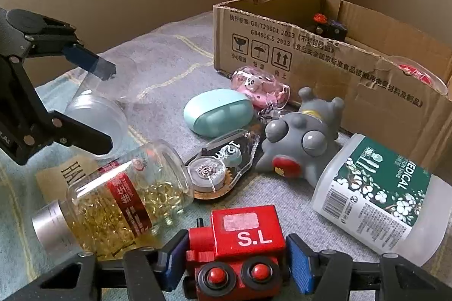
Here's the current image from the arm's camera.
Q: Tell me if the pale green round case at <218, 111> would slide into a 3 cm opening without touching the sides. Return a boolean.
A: False
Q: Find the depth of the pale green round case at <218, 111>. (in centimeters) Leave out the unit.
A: 22.2
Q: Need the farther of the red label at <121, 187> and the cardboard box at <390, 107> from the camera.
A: cardboard box
